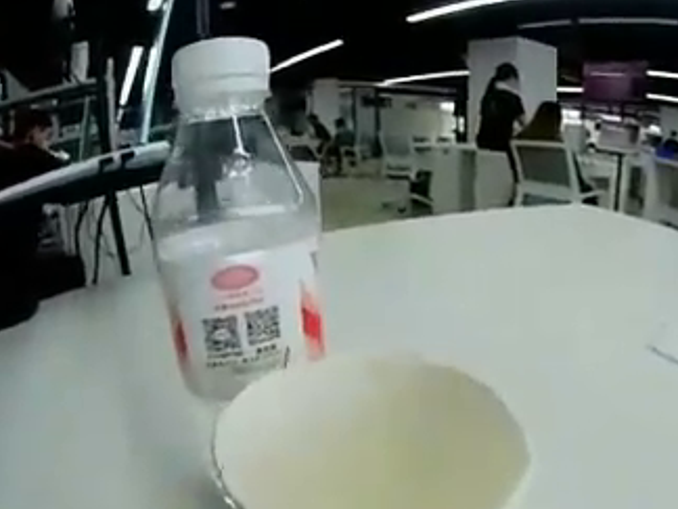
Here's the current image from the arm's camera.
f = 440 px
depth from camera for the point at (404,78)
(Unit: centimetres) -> Approximately 528.0cm.
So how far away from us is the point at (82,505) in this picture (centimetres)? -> Approximately 15.9cm.
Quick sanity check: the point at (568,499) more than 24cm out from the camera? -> No.
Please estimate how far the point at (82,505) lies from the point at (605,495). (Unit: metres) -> Approximately 0.245m.
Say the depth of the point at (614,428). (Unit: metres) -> Approximately 0.192m.
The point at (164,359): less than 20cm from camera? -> No.
